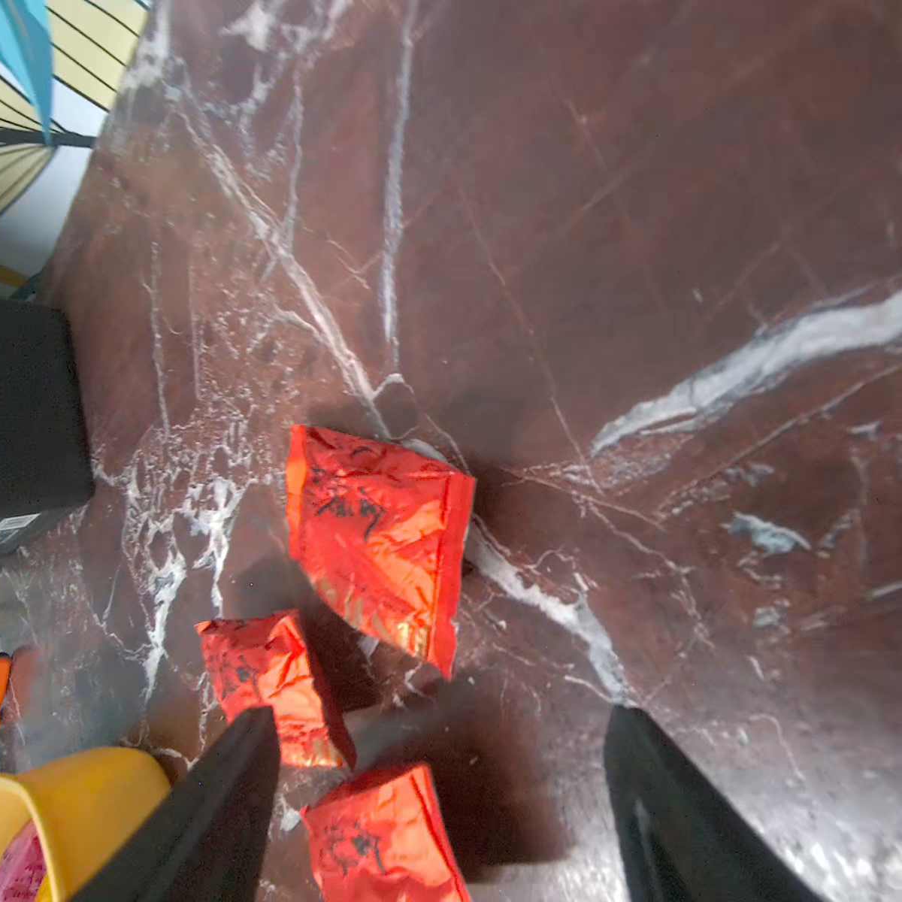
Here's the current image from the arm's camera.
Operator: The orange bag at <383, 856> — how far ahead of the fingertips along the approach axis (cm)? Reply in plain English.
Robot: 2.6 centimeters or so.
Operator: Is 20 centimeters more than the distance from the fingertips to the red tea bag at <378, 505>? Write 1 for yes and 0 for no.
Robot: 1
Operator: up or down, end-effector frame, gripper line to the orange bag at <383, 856>, how far
(in cm) Reply in plain English.
Robot: Around 9.2 centimeters down, I think.
